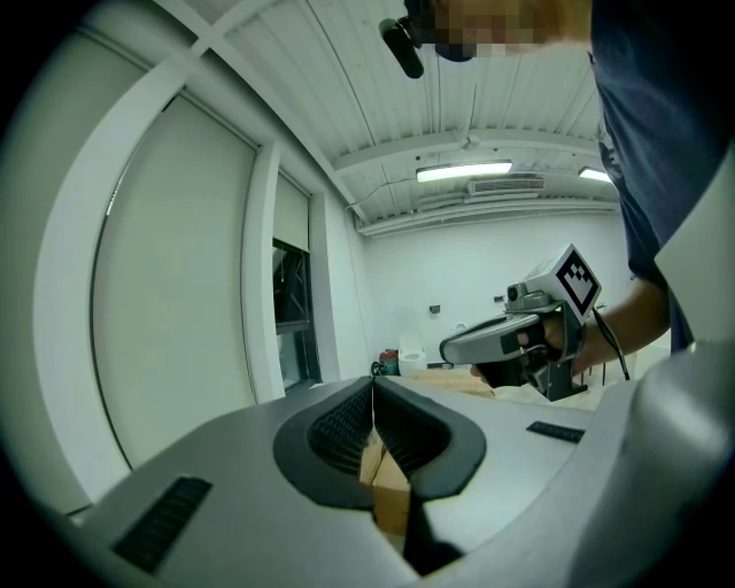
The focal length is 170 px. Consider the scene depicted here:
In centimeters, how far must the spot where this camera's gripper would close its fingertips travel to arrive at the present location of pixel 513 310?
19.4

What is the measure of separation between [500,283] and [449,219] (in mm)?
1348

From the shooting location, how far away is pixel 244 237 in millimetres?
923

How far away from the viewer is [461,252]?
8.683 ft

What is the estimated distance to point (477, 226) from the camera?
8.483ft

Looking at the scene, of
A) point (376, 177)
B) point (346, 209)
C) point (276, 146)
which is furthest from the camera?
point (346, 209)

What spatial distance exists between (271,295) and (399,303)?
2184 millimetres

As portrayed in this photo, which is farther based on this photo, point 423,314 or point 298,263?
point 423,314

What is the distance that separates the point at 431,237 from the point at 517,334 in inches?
117.00

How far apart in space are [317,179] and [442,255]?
7.124ft

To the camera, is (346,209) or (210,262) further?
(346,209)

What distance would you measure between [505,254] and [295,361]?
11.302 ft

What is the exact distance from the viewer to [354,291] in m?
2.241

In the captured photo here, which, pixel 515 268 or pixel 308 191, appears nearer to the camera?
pixel 308 191

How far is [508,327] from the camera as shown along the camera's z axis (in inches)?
5.53

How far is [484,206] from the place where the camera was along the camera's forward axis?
216.2 centimetres

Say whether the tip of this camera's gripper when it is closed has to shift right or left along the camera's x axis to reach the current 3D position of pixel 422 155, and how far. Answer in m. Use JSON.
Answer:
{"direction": "right", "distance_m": 0.591}

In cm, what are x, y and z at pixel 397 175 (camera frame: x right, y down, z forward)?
(36.3, -153.2, 196.0)

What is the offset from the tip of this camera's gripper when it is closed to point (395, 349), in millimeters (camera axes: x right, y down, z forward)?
(427, 883, 2697)

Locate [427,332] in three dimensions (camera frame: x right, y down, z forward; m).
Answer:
(0.947, 0.629, 2.709)

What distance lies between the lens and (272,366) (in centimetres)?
88.6

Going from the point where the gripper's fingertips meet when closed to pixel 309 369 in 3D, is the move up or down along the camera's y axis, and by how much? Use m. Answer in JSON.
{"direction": "down", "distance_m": 0.728}

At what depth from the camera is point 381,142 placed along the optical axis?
144.3cm

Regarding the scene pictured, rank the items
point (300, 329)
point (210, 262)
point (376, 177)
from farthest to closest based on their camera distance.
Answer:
point (376, 177) > point (300, 329) > point (210, 262)

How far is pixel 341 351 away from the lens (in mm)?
1683

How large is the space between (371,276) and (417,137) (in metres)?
2.113

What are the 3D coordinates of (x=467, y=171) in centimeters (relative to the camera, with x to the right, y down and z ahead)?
(105.8, -131.9, 148.8)
